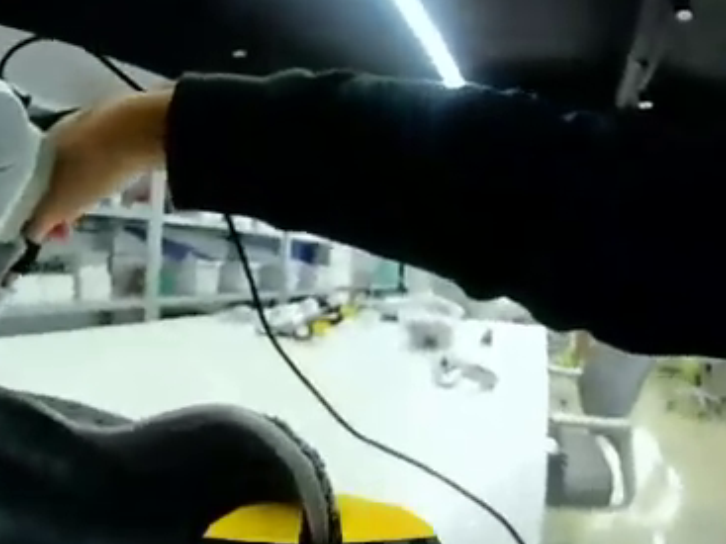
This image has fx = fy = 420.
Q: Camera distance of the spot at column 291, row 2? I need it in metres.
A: 2.54 m
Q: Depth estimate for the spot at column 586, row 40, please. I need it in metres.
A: 2.72 m
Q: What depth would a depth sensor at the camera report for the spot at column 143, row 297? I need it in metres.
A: 2.40 m
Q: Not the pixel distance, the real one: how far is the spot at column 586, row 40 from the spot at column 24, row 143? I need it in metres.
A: 3.80 m
